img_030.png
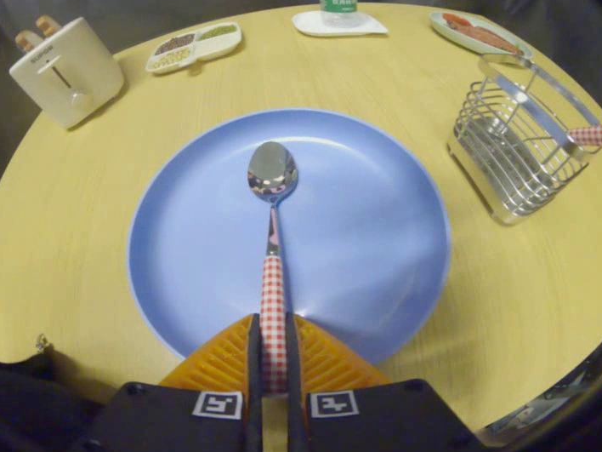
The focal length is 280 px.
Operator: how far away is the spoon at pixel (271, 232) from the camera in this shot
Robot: Approx. 17.7 cm.
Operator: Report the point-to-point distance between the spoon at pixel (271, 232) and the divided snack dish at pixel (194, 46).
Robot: Approx. 38.2 cm.
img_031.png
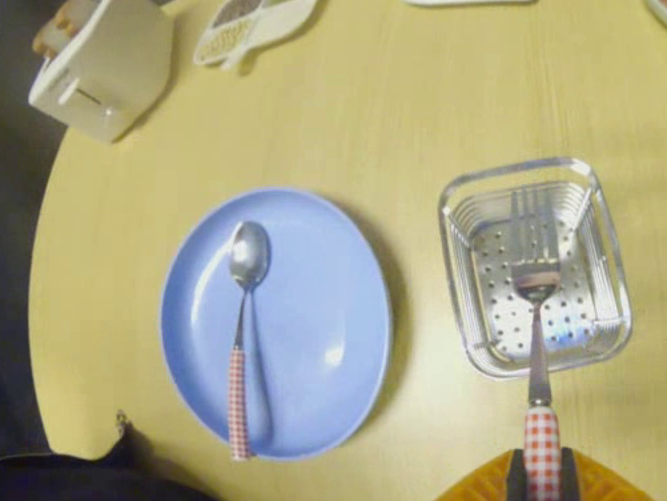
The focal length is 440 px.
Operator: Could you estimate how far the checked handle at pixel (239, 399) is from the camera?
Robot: Approx. 30.2 cm.
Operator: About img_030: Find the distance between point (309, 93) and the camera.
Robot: Approx. 25.9 cm.
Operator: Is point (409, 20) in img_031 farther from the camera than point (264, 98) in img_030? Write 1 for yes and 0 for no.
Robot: 1
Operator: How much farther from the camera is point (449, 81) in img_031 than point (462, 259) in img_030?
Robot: 15.9 cm.
